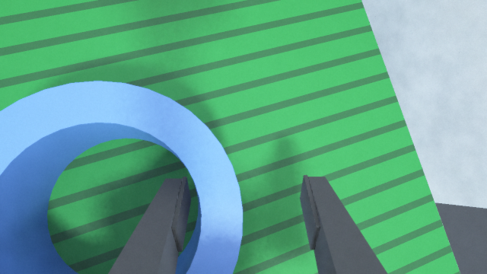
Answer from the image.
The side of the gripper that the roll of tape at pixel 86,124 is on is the left.
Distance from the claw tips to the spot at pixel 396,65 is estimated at 40.4cm.
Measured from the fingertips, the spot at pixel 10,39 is 14.8cm away.
